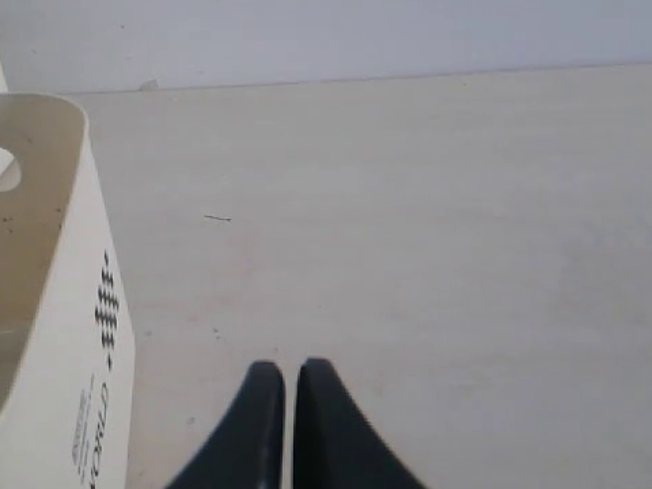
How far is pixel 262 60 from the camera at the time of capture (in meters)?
0.650

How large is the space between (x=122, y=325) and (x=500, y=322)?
0.204m

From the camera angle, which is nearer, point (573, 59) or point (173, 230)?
point (173, 230)

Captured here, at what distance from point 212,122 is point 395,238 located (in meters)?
0.243

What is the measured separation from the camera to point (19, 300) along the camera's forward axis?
374mm

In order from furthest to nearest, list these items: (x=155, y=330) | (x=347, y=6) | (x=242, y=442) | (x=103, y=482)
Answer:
1. (x=347, y=6)
2. (x=155, y=330)
3. (x=103, y=482)
4. (x=242, y=442)

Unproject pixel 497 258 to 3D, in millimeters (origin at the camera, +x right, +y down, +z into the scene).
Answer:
(106, 9, 422)

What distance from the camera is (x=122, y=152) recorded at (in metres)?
0.567

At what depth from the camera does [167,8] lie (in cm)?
62.3

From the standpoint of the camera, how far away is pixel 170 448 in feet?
1.048

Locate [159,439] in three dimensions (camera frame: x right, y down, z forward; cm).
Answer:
(-8.0, 9.4, 32.4)

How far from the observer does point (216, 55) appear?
64.9 centimetres

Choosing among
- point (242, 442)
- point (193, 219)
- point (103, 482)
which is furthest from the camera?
point (193, 219)

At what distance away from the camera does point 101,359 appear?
10.68 inches

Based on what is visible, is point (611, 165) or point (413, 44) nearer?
point (611, 165)

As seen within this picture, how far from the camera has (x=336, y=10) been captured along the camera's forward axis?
61.8cm

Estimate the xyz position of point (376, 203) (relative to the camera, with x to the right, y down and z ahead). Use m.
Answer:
(0.036, -0.030, 0.480)

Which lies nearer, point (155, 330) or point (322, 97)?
point (155, 330)

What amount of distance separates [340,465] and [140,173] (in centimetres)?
48.5

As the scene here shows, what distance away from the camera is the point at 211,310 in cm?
39.7

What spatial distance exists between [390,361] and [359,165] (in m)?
0.206

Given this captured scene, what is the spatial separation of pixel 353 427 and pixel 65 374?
5.94 inches

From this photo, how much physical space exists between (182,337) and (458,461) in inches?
6.43
